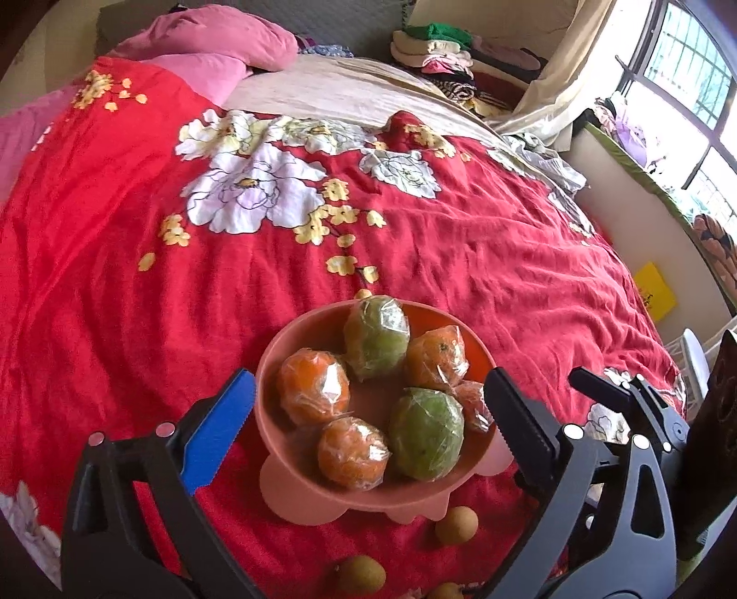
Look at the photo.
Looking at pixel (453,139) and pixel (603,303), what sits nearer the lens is pixel (603,303).
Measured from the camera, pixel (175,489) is 4.3 cm away.
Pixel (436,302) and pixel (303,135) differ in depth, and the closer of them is pixel (436,302).
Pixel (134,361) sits 12.7 cm from the camera.
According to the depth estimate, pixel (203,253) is 18.7 cm from the camera.
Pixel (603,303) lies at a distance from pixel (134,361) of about 45.4 cm.
